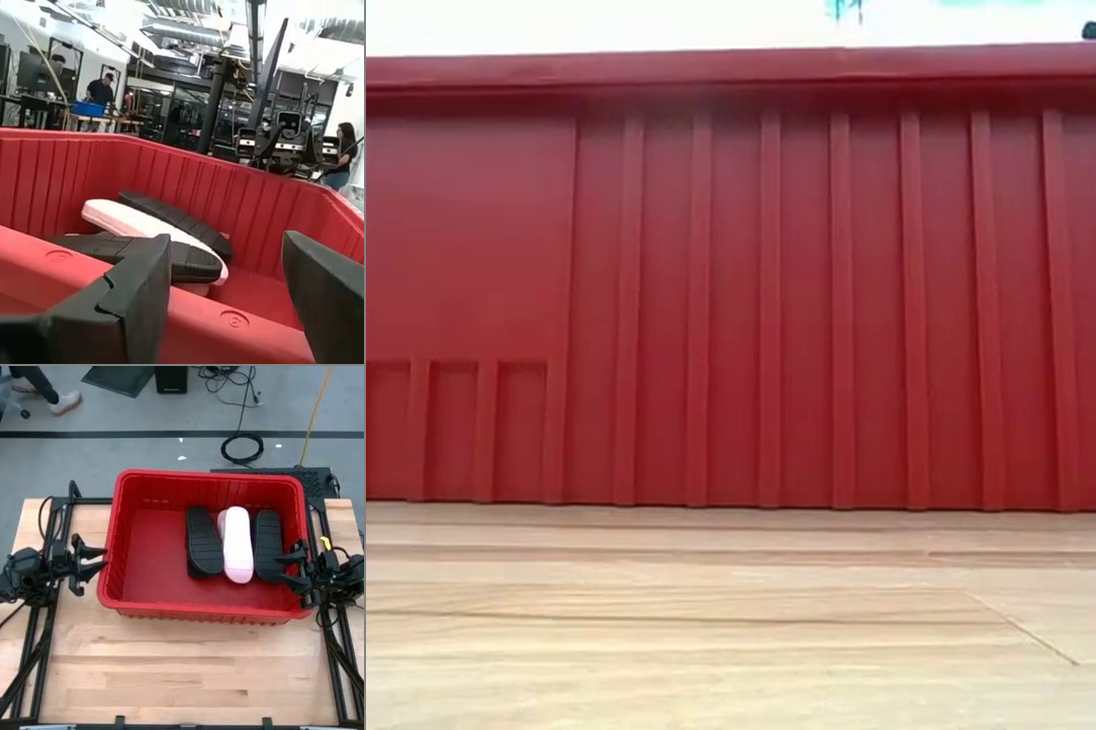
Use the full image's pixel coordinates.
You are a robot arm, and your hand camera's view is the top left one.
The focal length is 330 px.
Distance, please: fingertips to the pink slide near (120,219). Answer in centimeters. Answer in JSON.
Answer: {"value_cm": 39.3}
